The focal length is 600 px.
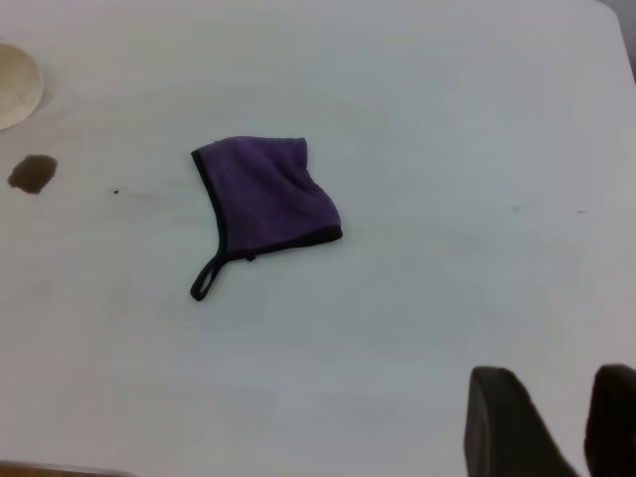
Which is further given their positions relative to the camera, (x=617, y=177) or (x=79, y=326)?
(x=617, y=177)

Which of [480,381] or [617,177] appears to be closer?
[480,381]

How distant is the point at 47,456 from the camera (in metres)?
0.446

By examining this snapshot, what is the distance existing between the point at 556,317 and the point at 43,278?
435 millimetres

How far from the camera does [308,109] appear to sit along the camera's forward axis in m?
0.623

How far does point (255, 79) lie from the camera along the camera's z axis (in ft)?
2.108

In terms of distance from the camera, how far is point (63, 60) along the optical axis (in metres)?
0.649

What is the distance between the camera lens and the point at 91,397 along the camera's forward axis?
46.9 cm

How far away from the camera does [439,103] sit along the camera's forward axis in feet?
2.070

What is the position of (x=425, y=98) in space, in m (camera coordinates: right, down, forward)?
(0.118, -0.151, 0.634)

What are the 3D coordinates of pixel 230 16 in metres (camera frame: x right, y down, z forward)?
(-0.094, -0.258, 0.690)

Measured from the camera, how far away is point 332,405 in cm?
46.8

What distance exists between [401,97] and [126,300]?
343 mm

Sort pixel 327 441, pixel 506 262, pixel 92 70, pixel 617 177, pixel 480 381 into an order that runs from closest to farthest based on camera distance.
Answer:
pixel 480 381
pixel 327 441
pixel 506 262
pixel 617 177
pixel 92 70

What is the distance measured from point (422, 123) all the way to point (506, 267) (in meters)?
0.175

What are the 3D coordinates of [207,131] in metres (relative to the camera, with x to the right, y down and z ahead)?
(-0.105, -0.112, 0.605)

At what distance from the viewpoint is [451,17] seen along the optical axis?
69.8cm

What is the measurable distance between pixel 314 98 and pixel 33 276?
319 millimetres

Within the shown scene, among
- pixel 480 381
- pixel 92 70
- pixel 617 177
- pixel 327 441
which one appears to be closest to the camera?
pixel 480 381

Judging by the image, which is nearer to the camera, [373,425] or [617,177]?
[373,425]

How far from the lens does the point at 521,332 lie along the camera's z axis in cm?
50.3

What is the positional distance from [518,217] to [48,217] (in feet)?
1.406

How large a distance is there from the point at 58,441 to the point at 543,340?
0.386 m
